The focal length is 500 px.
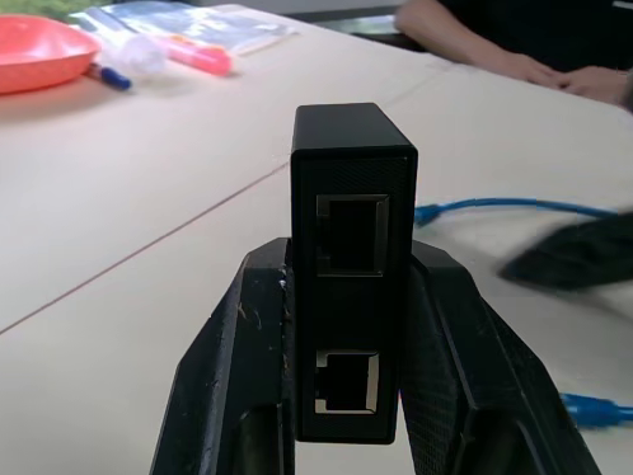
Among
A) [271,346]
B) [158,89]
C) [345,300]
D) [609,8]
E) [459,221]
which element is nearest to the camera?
[271,346]

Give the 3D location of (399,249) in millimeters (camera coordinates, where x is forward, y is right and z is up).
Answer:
(81, 13, -2)

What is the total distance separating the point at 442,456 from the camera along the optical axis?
66mm

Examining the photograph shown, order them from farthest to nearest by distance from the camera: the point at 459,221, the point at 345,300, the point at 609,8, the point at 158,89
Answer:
the point at 609,8
the point at 158,89
the point at 459,221
the point at 345,300

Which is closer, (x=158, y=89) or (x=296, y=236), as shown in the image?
(x=296, y=236)

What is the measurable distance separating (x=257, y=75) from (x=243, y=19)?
22.4 cm

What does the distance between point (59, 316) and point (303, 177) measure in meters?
0.19

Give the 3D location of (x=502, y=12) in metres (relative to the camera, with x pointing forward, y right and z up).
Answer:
(0.912, 0.340, 0.414)

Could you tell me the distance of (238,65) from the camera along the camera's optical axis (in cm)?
54.3

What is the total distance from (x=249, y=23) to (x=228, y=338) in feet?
2.29

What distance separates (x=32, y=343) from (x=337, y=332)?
0.576 ft

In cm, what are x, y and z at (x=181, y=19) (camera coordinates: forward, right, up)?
(64.5, -17.9, 29.0)

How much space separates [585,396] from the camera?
0.695 ft

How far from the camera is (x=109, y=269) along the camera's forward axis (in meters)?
0.25

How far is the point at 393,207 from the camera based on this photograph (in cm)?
7.9

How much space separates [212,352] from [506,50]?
986 mm

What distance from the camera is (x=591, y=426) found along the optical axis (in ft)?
0.68

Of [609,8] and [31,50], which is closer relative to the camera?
[31,50]

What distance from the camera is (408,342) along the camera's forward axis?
8.3cm

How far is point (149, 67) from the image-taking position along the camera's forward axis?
472 millimetres

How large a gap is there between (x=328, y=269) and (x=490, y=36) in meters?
0.98

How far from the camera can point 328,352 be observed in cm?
8.8

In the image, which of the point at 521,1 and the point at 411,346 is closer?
the point at 411,346
